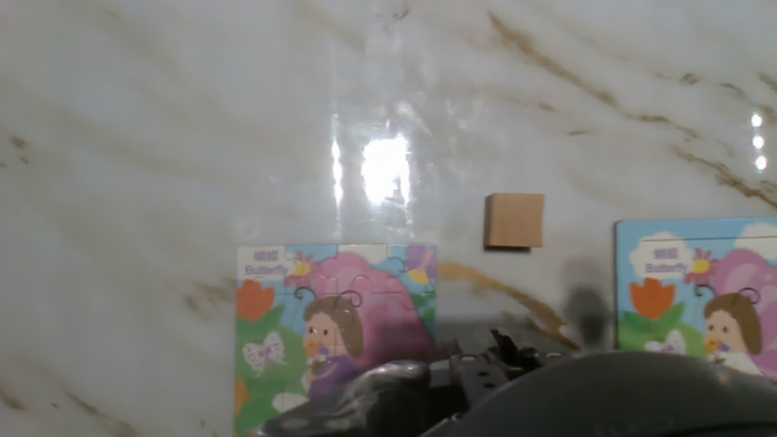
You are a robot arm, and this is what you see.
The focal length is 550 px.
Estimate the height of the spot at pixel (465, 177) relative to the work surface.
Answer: ~0.0 cm
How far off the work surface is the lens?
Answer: ~33.6 cm
